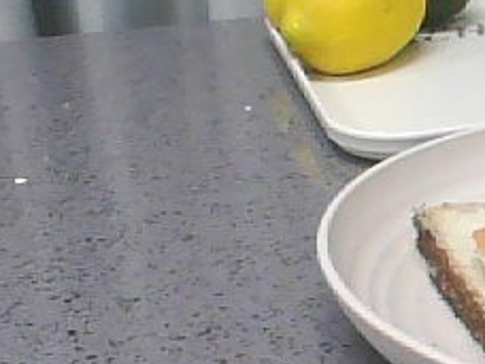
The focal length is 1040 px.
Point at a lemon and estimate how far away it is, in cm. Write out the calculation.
Pixel: (354, 1)
Opposite edges: (281, 7), (424, 7)
Size in pixels = 424 - 281 = 143 px
Physical size ≈ 7.2 cm
Depth = focal length × physical size / size in pixels = 1040 × 7.2 / 143 = 52.4 cm
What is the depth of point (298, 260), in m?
0.346
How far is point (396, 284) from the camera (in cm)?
31.0
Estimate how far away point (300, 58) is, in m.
0.526
